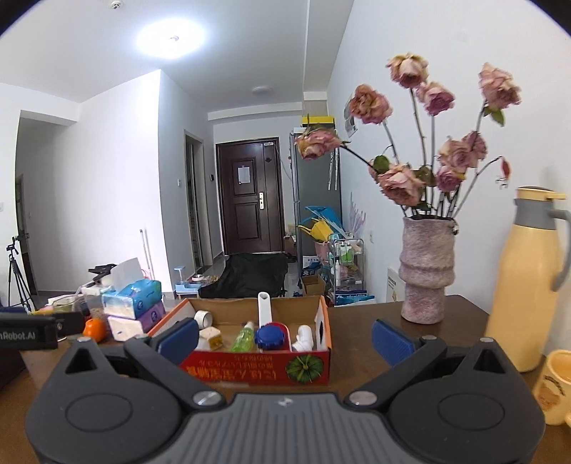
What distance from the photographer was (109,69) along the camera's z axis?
187.2cm

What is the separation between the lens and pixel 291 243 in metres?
4.464

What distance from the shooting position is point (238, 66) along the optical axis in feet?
8.508

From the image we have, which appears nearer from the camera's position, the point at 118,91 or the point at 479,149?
the point at 479,149

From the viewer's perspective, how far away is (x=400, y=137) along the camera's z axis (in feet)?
3.820

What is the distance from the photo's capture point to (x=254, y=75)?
9.568 ft

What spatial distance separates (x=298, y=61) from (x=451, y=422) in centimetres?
347.8

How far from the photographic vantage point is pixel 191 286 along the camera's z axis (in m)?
2.848

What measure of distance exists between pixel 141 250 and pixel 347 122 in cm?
254.7

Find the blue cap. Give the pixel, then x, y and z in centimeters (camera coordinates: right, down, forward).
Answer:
(268,337), at (-3.1, 13.7, 44.2)

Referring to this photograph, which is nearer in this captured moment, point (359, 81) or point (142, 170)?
point (359, 81)

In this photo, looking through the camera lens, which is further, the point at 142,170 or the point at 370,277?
the point at 142,170

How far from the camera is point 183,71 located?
2.467 metres

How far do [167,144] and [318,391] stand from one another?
3.175 m

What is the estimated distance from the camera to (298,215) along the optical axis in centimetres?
312.8

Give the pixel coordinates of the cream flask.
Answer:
(525, 278)

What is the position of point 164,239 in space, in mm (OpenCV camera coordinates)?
(-1345, -202, 2697)

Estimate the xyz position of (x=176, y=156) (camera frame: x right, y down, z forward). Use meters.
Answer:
(-1.397, -1.279, 2.983)

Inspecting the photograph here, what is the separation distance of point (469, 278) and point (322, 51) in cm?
264.0
